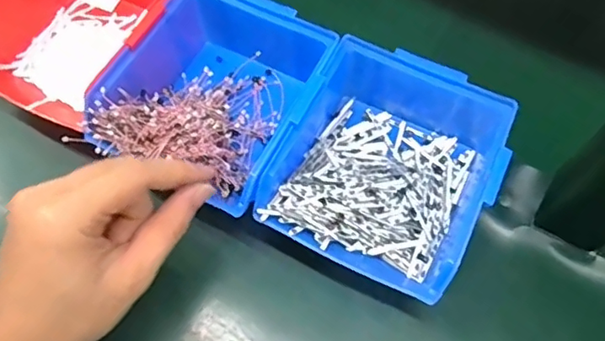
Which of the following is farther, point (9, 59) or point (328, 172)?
point (9, 59)

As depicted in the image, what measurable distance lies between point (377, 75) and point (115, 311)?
23.8 cm

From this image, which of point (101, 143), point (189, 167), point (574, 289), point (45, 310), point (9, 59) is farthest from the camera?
point (9, 59)

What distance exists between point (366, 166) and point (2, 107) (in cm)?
27.3

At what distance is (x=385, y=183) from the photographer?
0.36 meters

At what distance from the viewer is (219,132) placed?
0.36 meters

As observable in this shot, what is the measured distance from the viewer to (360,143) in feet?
1.29

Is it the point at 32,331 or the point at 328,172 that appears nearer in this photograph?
the point at 32,331

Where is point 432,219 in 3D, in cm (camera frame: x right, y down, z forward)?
(8.5, 3.2, 35.6)

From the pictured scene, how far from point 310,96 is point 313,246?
3.58 inches

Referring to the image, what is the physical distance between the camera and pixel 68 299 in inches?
10.36

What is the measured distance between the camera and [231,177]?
14.25 inches

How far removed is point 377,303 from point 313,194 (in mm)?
84

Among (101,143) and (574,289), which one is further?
(574,289)

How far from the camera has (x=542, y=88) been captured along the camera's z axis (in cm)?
59.9

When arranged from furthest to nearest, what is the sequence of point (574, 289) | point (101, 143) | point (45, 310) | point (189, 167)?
1. point (574, 289)
2. point (101, 143)
3. point (189, 167)
4. point (45, 310)

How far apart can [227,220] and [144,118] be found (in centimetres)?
8.8

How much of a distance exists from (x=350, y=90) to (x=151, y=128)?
149 millimetres

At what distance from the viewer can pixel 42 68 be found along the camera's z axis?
1.367 feet

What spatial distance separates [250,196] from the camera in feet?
1.07

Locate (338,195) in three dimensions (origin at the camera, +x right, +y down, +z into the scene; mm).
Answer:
(23, 16, 353)

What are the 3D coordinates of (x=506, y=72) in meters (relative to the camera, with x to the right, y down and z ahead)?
(0.235, -0.113, 0.623)

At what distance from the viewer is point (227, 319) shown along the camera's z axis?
342 millimetres
